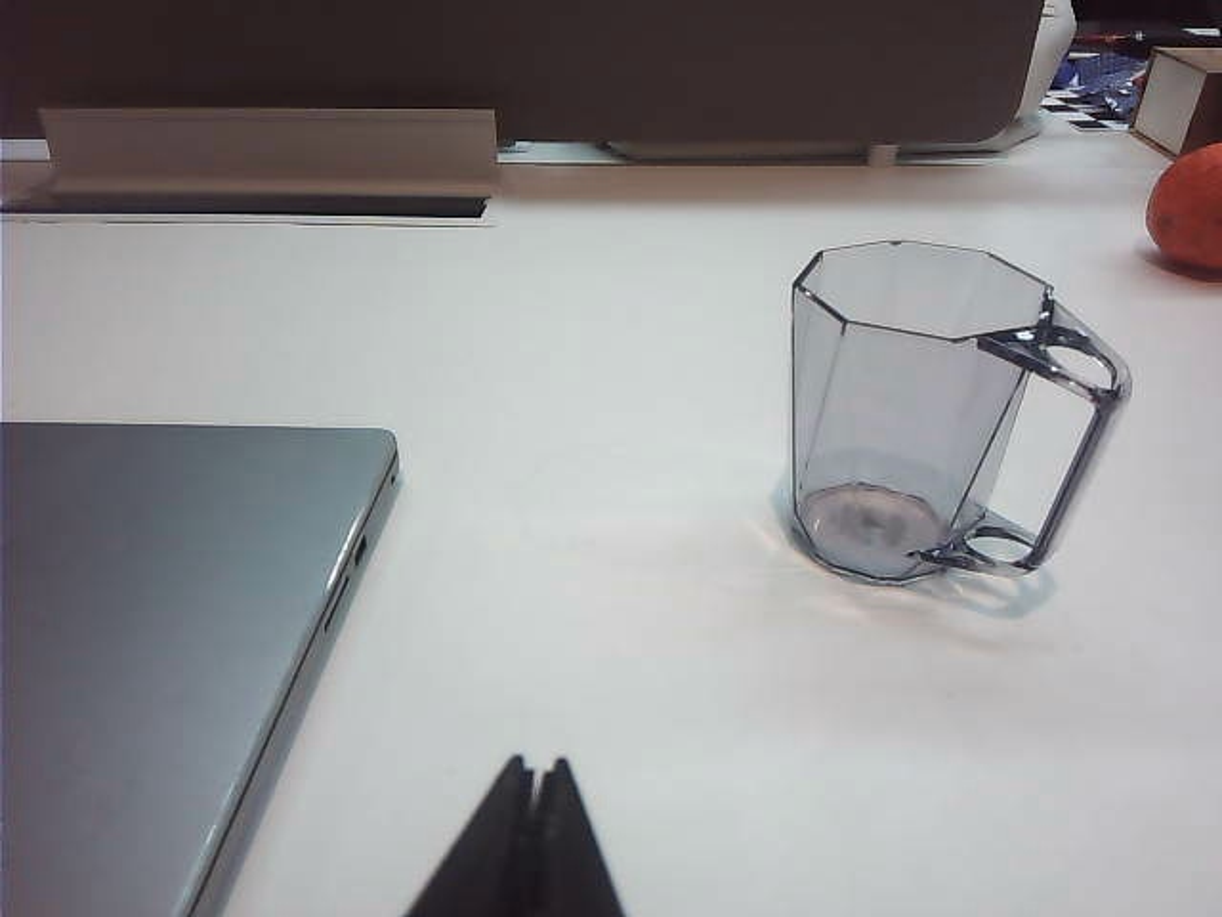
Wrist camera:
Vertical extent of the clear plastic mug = 0.10 m
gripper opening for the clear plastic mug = 0.10 m
